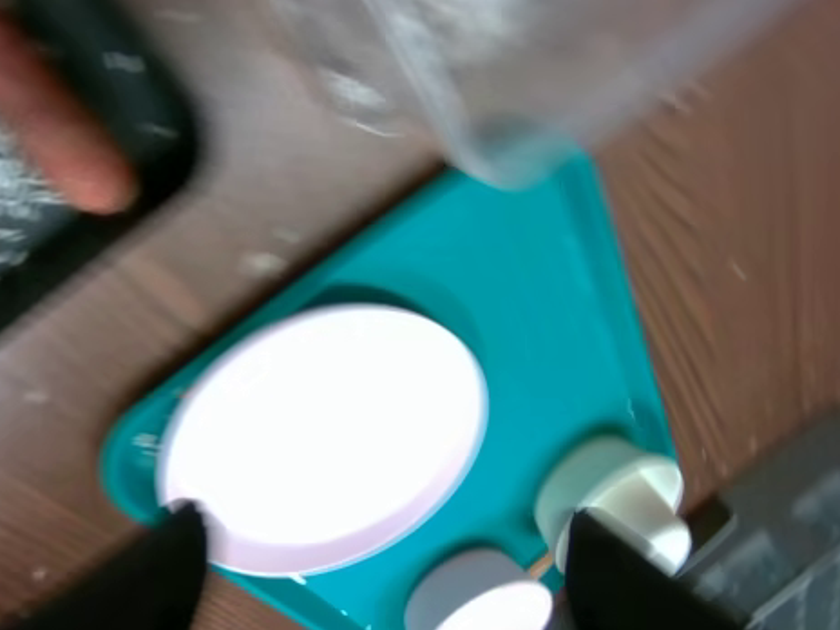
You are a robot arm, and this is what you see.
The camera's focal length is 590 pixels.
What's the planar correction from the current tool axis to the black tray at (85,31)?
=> 10.4 centimetres left / 7.3 centimetres up
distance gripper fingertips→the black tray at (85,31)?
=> 19.9 centimetres
